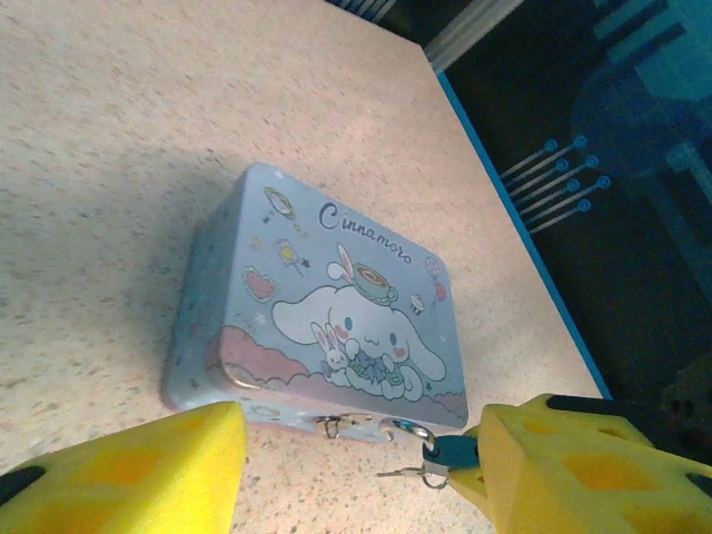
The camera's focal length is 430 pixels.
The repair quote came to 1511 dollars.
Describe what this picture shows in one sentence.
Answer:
A pale blue tin case decorated with a white long-eared cartoon character sits on a speckled surface, with a small padlock and key at its front between two yellow gripper fingers.
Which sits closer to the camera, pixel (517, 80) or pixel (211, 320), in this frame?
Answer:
pixel (211, 320)
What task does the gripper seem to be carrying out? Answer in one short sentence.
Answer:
It seems to be working on the lock at the front of the tin, perhaps to unlock or remove it.
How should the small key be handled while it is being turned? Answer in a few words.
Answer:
Gently, without bending it.
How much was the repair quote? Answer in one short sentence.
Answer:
The repair quote was 1511 dollars.
